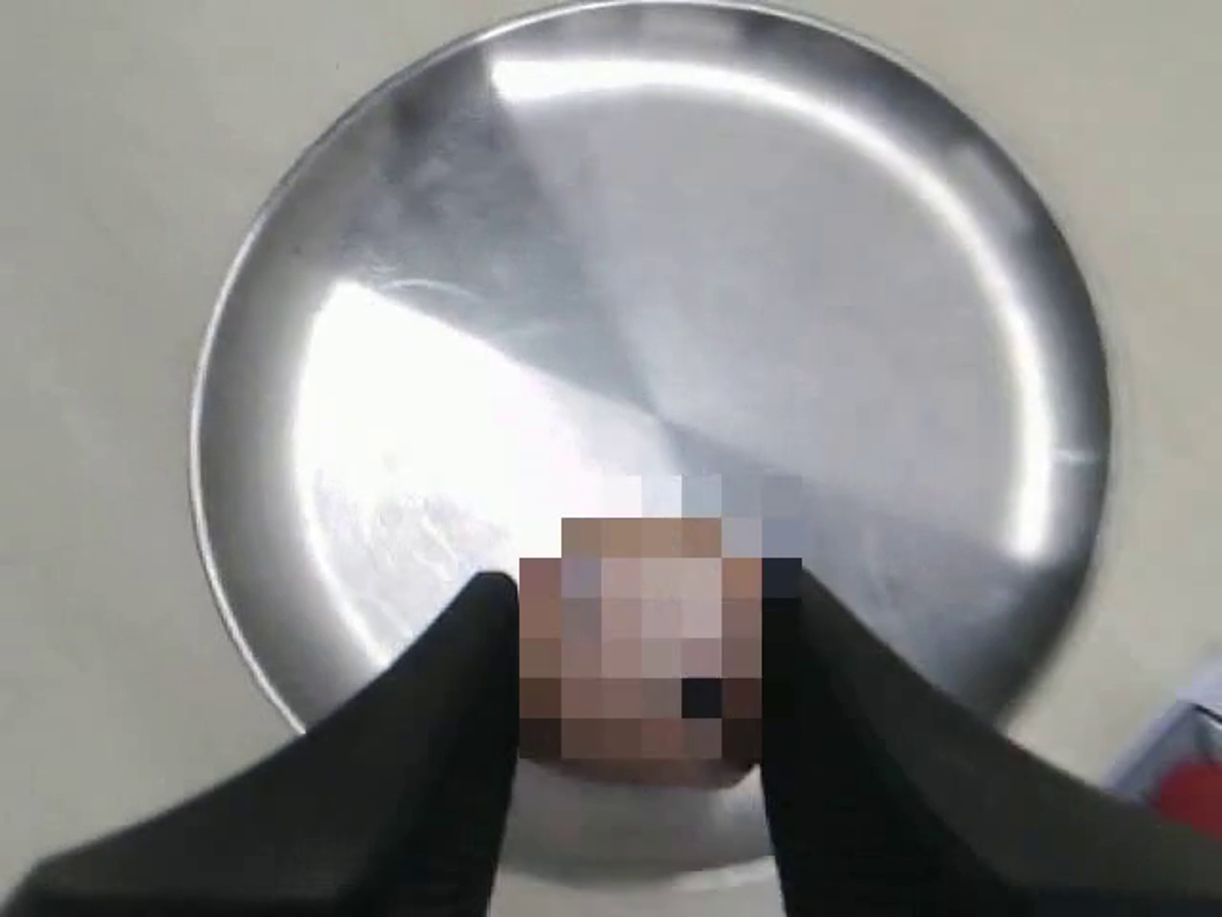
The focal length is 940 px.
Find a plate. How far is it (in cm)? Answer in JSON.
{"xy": [631, 258], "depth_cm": 28.9}
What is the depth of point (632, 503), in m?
0.27
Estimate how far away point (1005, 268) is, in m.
0.29
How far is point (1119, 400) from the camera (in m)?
0.29
